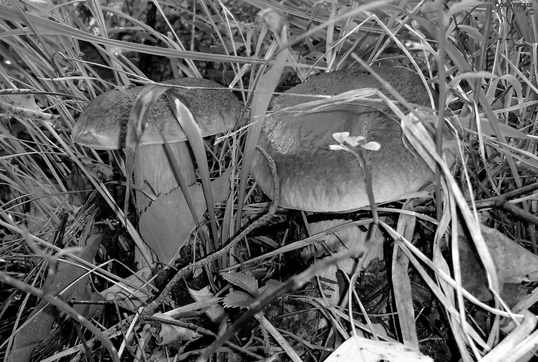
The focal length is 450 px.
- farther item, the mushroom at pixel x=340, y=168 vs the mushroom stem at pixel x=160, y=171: mushroom stem
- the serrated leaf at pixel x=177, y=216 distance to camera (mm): 259
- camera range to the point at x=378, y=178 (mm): 214
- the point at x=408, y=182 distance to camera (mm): 215
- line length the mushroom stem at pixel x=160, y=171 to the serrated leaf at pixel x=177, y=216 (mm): 66
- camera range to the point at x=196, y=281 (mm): 273
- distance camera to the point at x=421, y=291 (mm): 243
